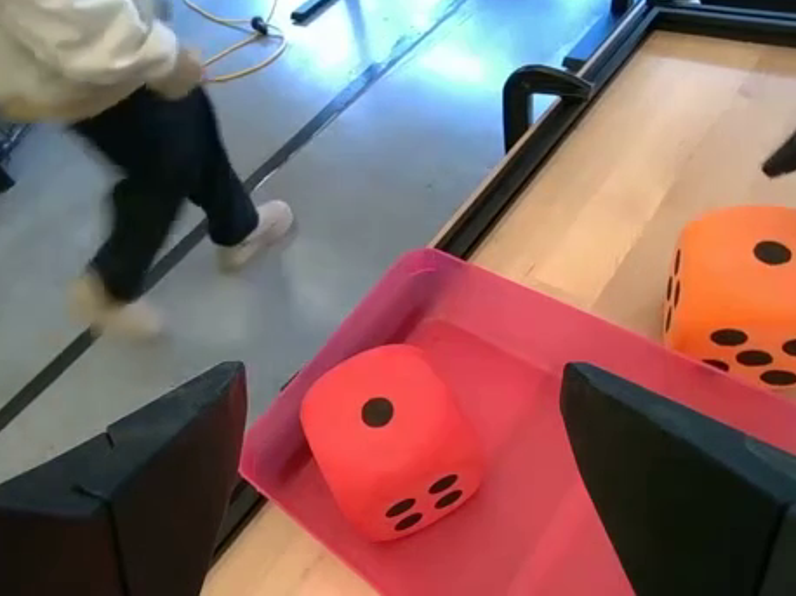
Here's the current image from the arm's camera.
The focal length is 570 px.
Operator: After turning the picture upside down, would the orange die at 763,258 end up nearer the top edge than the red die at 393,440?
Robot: no
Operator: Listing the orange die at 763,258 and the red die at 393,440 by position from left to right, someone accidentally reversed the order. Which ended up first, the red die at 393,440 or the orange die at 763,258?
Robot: the orange die
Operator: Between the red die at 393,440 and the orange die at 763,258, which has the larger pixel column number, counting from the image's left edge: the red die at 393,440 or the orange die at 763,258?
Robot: the orange die
